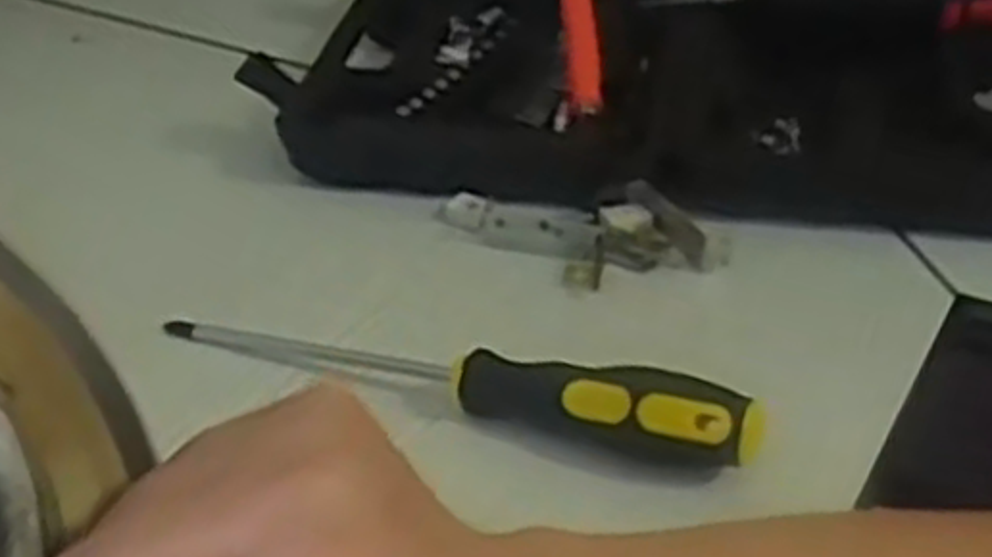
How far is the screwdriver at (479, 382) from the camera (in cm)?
43.7
